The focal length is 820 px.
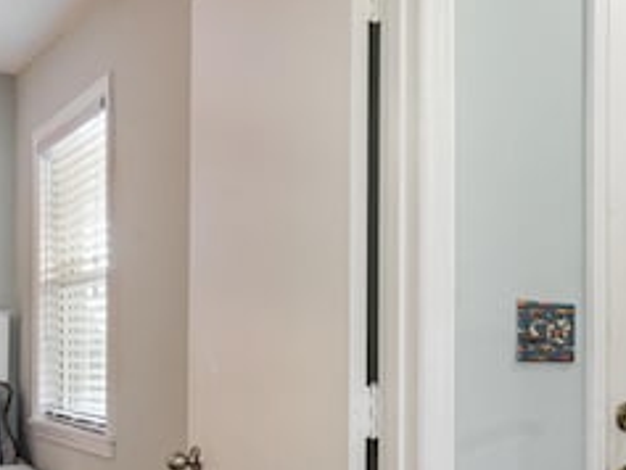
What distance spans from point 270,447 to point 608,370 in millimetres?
741

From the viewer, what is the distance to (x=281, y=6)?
1.88 meters

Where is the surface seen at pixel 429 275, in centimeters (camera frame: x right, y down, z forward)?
(20, 7, 142)

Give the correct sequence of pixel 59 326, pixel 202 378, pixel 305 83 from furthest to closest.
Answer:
pixel 59 326 > pixel 202 378 > pixel 305 83

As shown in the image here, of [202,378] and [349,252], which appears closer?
[349,252]

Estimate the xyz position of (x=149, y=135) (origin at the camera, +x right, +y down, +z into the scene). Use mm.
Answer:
(-505, -310, 2990)

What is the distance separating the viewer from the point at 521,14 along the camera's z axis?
1627 millimetres

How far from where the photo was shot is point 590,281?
1.64 metres

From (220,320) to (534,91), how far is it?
3.00 feet

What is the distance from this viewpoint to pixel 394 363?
1445mm

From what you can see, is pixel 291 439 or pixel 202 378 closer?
pixel 291 439

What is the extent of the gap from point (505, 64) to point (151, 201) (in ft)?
5.28

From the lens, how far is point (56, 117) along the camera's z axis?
3.99m

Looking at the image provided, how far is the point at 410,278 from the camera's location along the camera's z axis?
1.44 meters

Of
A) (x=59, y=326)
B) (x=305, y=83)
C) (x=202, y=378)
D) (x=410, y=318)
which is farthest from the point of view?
(x=59, y=326)

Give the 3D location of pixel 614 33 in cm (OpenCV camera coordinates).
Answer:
(66, -45, 177)

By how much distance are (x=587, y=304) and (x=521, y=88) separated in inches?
18.1

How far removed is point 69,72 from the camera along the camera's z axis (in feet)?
12.8

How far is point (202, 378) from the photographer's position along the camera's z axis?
6.90 feet

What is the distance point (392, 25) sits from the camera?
1.53 meters

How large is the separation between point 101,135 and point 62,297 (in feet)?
2.64

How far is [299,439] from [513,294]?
0.51 meters

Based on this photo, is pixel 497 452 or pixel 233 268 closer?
pixel 497 452
